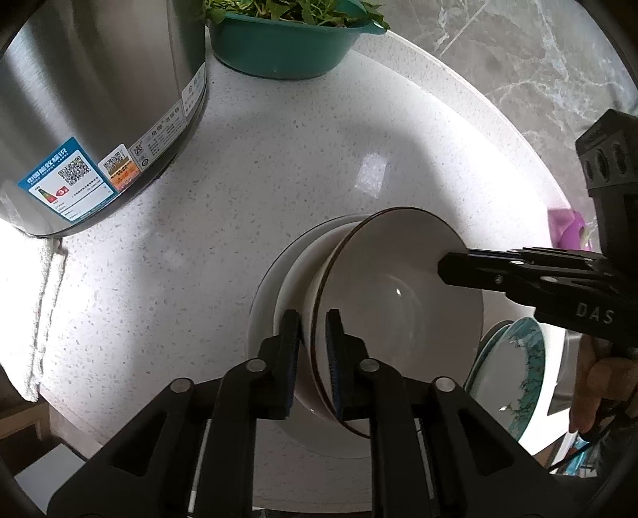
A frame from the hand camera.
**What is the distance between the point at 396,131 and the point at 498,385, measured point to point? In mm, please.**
336 mm.

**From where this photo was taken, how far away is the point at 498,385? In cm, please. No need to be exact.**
21 cm.

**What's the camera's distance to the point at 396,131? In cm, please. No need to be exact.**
26 cm.

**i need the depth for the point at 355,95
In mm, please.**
258 mm.

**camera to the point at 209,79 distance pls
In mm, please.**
209 mm.

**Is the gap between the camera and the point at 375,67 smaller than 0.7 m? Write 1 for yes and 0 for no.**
1

